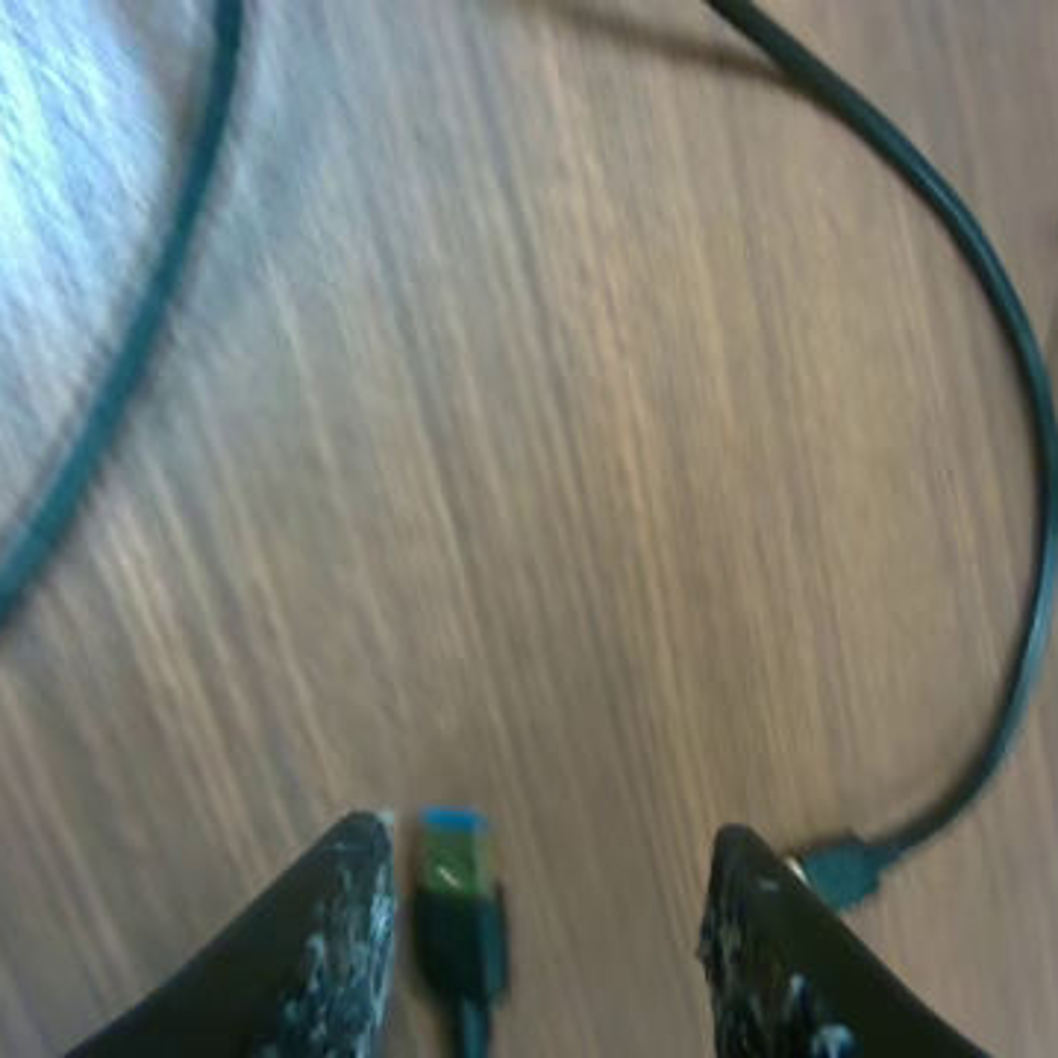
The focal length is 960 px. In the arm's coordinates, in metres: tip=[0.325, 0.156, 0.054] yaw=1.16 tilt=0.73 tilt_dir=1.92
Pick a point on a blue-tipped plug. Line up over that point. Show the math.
Blue-tipped plug: pixel (456, 883)
Where the gripper would land: (318, 744)
Offset right in the image ≈ 0.024 m
Offset up in the image ≈ -0.025 m
Image right, in the arm's axes = (cos(yaw), sin(yaw)) = (cos(1.16), sin(1.16)) = (0.399, 0.917)
Image up, in the arm's axes = (-sin(yaw), cos(yaw)) = (-0.917, 0.399)
Move = offset right × image right + offset up × image up = 0.024 × (0.399, 0.917) + (-0.025) × (-0.917, 0.399) = (0.033, 0.012) m
Target = tip + move = (0.325, 0.156) + (0.033, 0.012) = (0.358, 0.168) m
Distance to move = √(0.033² + 0.012²) = 0.035 m
Lined up already (within 0.02 m)? 0.035 ≥ 0.02, so no
